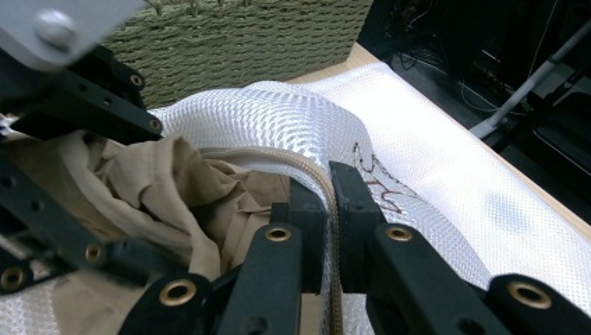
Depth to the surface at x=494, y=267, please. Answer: Depth: 278 mm.
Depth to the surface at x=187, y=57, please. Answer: Depth: 269 mm.
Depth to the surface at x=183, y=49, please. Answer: Depth: 260 mm.
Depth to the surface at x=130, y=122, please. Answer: Depth: 125 mm.
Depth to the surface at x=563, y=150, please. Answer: Depth: 771 mm.
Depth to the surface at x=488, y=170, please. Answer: Depth: 341 mm.
